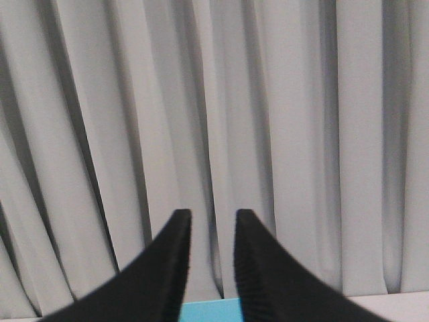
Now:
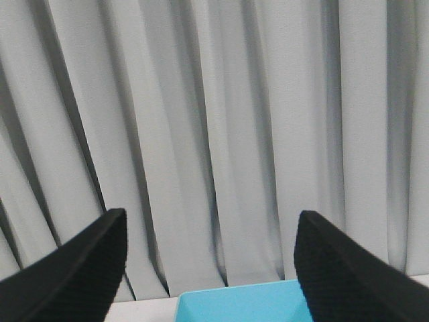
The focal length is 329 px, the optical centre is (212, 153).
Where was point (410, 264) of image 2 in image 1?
[405, 281]
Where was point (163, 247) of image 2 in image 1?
hidden
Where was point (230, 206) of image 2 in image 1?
[228, 218]
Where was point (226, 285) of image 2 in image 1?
[223, 298]
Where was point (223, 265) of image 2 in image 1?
[220, 278]
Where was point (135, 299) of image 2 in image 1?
hidden
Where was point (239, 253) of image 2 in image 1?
hidden
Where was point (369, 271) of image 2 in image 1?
on the gripper
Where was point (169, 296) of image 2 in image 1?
hidden
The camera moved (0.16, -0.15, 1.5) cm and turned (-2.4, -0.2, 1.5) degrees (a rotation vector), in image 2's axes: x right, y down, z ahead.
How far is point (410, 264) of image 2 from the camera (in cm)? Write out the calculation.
Match in image 1: (405, 281)
Lens distortion: small
Corrected for the turn = (405, 281) rotated by (2.4, 0.2, -1.5) degrees = (407, 261)
Parallax in x = 407 - 410 = -3 px, too small to triangulate
Depth ≈ 64.3 cm
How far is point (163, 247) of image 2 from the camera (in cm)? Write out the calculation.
Match in image 1: hidden, so can't triangulate
Depth ≈ 65.8 cm
